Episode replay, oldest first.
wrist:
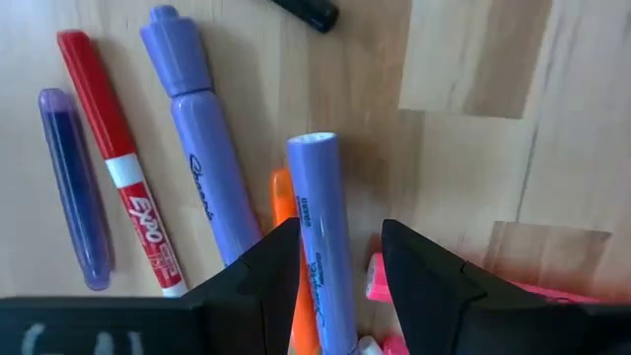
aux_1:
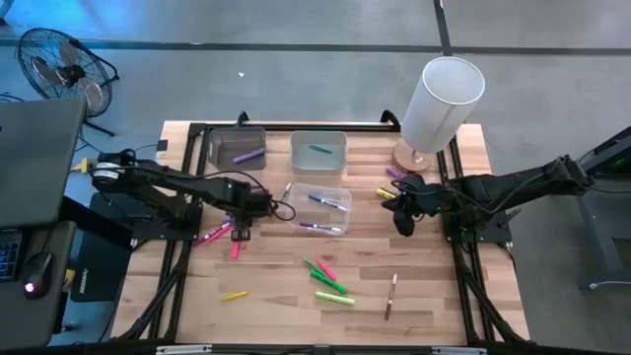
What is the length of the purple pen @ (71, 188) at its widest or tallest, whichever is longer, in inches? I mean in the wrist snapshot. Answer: About 3.5 inches
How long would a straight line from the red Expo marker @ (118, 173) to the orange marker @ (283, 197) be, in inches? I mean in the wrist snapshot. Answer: About 2.6 inches
